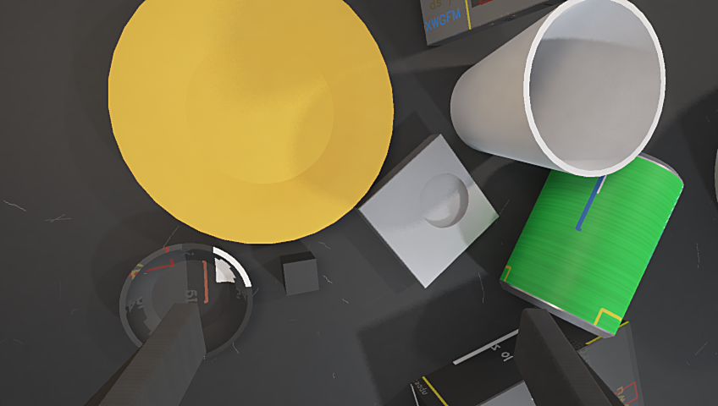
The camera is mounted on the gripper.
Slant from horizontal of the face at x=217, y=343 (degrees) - 59 degrees
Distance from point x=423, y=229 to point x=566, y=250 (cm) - 8.5 cm
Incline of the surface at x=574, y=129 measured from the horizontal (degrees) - 81 degrees
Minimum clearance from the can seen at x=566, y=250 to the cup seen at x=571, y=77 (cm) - 1.4 cm
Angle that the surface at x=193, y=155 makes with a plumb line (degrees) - 62 degrees
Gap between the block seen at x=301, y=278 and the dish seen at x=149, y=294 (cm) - 1.9 cm
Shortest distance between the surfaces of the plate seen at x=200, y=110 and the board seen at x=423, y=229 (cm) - 0.7 cm
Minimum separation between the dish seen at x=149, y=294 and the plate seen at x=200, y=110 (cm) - 0.8 cm
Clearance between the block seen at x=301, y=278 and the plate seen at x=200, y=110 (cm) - 1.3 cm
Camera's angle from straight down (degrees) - 18 degrees
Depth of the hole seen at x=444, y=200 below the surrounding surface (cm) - 0.4 cm
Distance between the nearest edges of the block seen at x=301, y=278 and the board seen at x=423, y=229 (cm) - 3.9 cm
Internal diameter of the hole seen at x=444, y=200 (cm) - 3.6 cm
